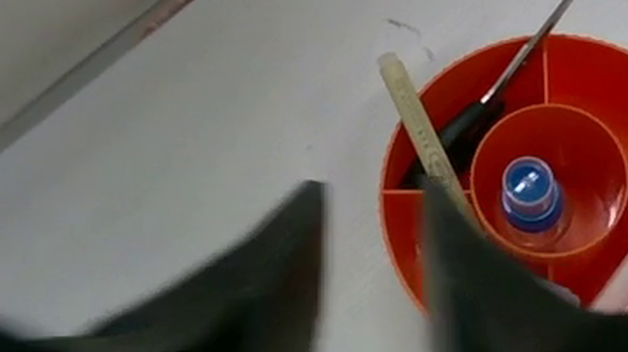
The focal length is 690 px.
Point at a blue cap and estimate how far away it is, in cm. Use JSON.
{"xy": [531, 194], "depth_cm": 24.6}
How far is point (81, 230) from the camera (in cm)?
44.4
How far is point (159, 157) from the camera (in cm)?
45.1
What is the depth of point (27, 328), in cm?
42.7
